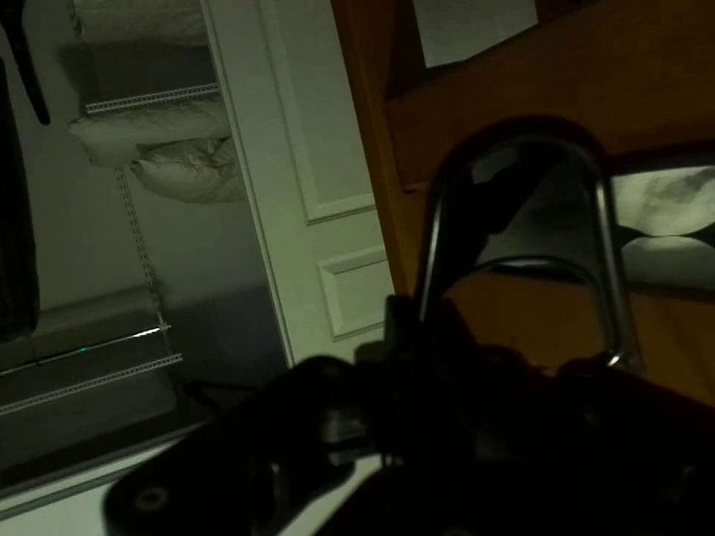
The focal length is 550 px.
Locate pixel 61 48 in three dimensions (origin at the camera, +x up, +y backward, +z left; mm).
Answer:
(702, -1687, 947)

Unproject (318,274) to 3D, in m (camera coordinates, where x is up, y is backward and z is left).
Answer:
(-0.016, -1.367, 0.100)

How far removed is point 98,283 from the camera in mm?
1788

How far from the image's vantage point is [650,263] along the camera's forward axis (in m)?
0.335

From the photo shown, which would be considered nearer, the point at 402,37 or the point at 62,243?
the point at 402,37

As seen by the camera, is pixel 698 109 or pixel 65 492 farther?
pixel 65 492

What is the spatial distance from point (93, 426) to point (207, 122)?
0.932 meters

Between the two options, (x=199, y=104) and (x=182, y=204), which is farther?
(x=182, y=204)

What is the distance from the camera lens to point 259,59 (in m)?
1.277

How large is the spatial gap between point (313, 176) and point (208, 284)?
2.523 ft

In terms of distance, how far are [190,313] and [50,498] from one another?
0.779 meters

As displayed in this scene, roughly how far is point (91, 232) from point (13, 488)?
32.78 inches

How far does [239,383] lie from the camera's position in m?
1.979

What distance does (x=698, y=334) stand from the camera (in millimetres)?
320

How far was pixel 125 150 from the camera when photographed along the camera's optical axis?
1.511 meters

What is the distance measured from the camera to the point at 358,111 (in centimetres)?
57.5

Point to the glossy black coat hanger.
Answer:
(21,55)

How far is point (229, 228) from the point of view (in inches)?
75.92
